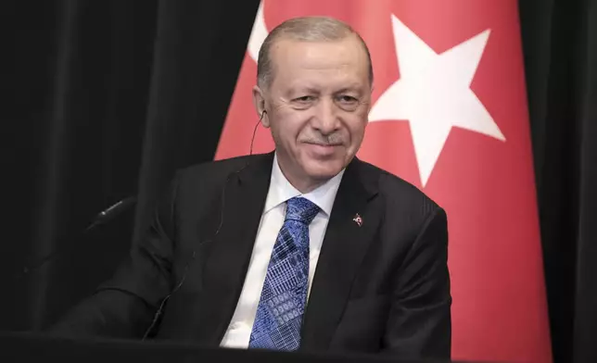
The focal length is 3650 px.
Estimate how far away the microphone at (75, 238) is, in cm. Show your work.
Edges: (18, 276), (133, 195)
Real size parallel to the image plane ≈ 20.6 cm
Size in pixels = √((133 - 18)² + (276 - 195)²) = 141 px
Depth = focal length · real size / size in pixels = 3650 · 20.6 / 141 = 533.3 cm
